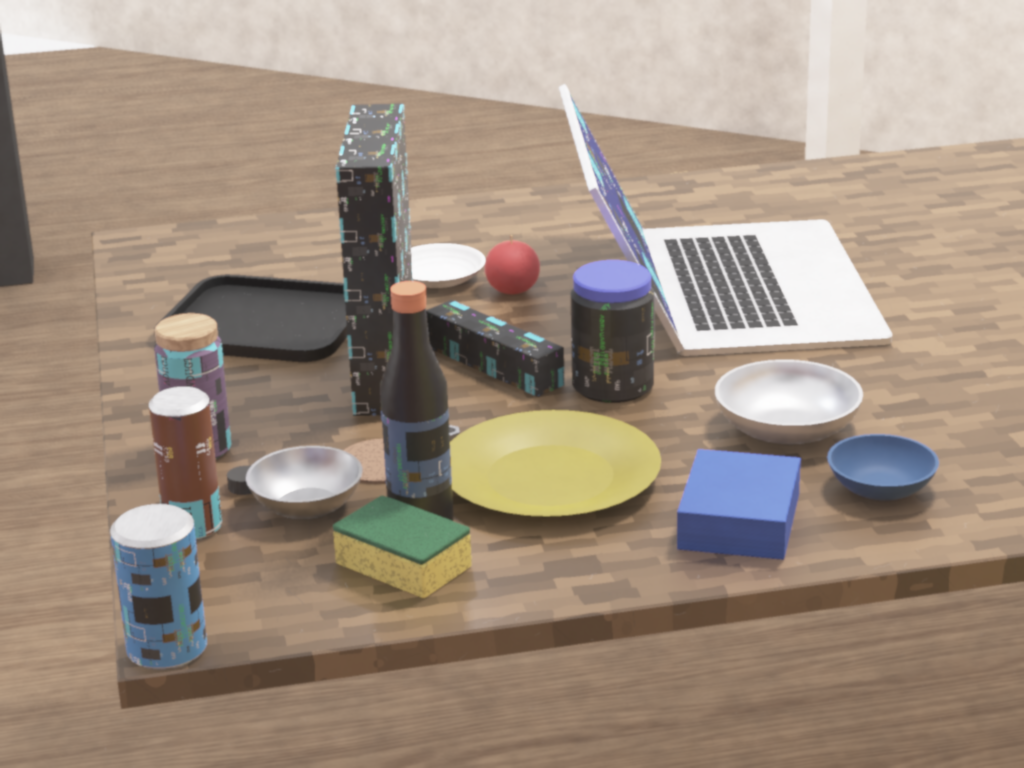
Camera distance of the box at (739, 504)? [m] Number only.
1.78
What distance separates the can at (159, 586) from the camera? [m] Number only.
1.61
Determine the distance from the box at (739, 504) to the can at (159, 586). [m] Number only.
0.51
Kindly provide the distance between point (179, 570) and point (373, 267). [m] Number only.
0.47
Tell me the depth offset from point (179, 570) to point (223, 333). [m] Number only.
0.62
